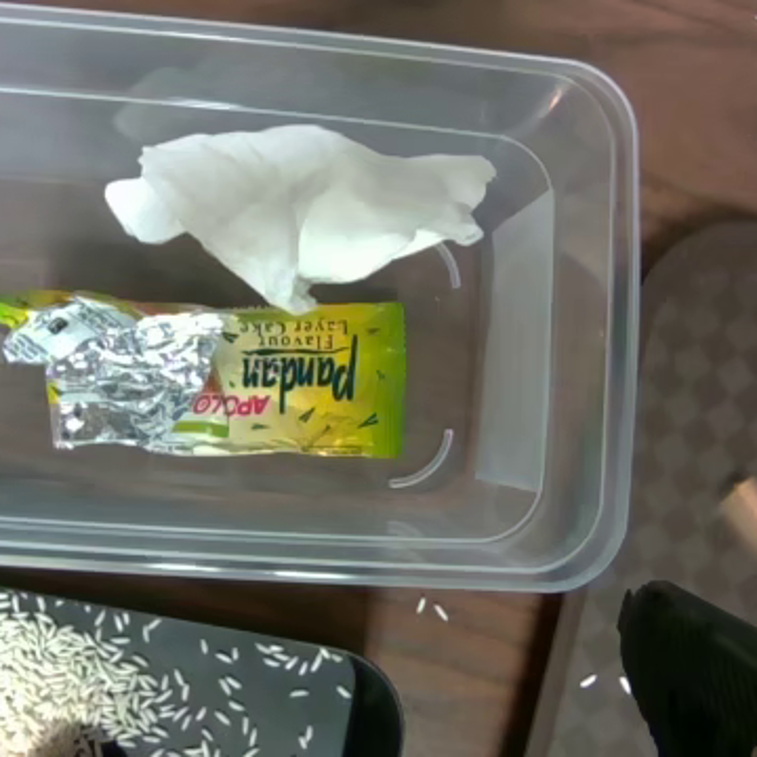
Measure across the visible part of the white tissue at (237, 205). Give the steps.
True span ≈ 10.4 cm
Endpoints: (114, 182), (432, 243)
Apparent span = √((432 - 114)² + (243 - 182)²) = 324 px
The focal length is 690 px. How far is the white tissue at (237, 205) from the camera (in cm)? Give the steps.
Depth = focal length · true span / apparent span = 690 · 10.4 / 324 = 22.1 cm
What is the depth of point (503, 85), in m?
0.175
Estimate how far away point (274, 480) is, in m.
0.257
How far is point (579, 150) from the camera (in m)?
0.179
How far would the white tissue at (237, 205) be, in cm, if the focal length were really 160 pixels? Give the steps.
Depth = focal length · true span / apparent span = 160 · 10.4 / 324 = 5.1 cm
